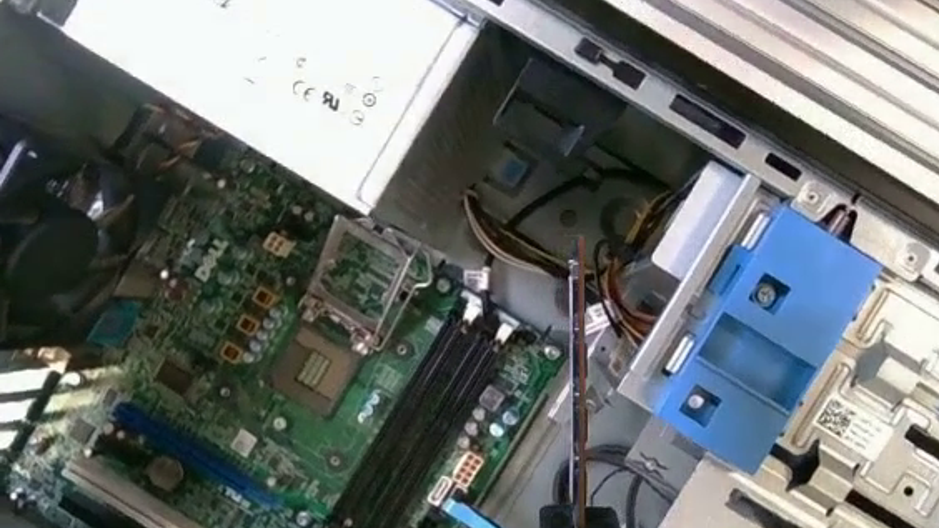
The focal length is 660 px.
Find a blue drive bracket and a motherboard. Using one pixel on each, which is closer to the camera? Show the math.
Blue drive bracket: pixel (786, 295), depth ≈ 21.6 cm
Motherboard: pixel (287, 392), depth ≈ 37.6 cm
Comparison: 21.6 < 37.6
Closer: blue drive bracket
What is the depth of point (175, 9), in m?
0.23
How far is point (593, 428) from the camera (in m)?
0.39
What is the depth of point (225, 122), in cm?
23.0
